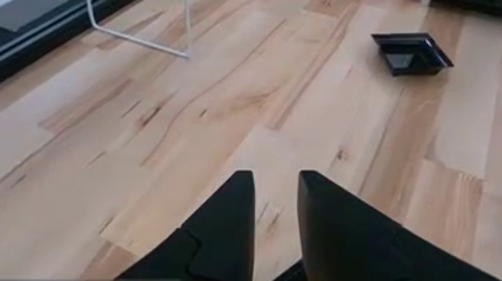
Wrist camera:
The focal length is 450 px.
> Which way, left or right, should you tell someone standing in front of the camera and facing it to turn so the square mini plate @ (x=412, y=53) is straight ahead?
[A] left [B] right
[A]
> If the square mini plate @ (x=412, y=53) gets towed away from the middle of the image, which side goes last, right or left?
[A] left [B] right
[A]
